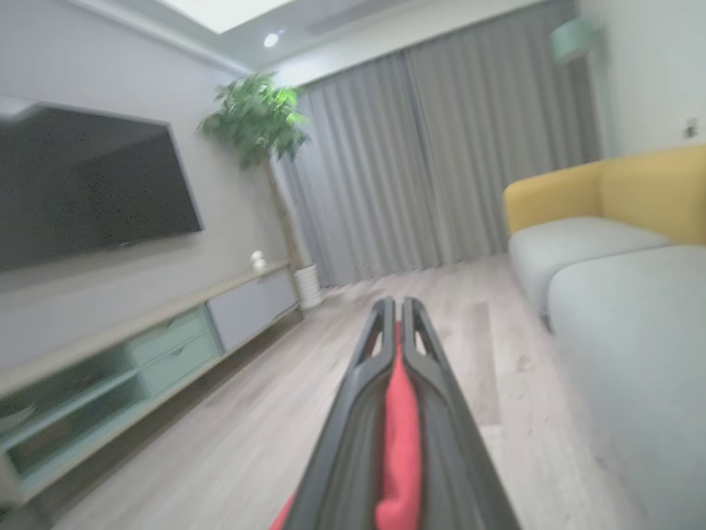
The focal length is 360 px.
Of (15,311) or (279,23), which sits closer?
(15,311)

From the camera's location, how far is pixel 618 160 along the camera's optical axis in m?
2.003

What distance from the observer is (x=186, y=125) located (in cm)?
272.6

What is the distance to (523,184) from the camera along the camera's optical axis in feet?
8.078

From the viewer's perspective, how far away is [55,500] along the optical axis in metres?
1.397

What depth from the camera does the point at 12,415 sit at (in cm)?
133.9

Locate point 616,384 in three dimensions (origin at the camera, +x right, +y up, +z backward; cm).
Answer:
(53.0, -24.1, -65.0)

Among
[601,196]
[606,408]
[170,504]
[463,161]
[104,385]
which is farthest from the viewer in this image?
[463,161]

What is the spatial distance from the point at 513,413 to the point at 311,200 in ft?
10.249

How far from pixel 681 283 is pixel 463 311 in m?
1.331

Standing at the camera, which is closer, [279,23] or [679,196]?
[679,196]

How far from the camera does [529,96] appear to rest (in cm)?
304.2

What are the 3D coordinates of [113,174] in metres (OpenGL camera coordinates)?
(-1.252, 0.473, -2.041)

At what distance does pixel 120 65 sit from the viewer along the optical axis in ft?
7.579

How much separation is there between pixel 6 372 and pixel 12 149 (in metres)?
0.917

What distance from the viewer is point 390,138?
348.6cm

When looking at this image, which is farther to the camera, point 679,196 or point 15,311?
point 15,311

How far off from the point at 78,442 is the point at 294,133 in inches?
94.38

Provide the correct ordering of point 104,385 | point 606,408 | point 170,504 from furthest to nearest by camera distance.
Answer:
1. point 104,385
2. point 170,504
3. point 606,408

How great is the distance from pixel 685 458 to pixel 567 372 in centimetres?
86.7

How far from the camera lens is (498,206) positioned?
3.297m

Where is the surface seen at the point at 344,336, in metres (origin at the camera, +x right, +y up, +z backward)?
(-0.049, -0.455, -2.302)

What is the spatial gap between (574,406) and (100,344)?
5.899 ft
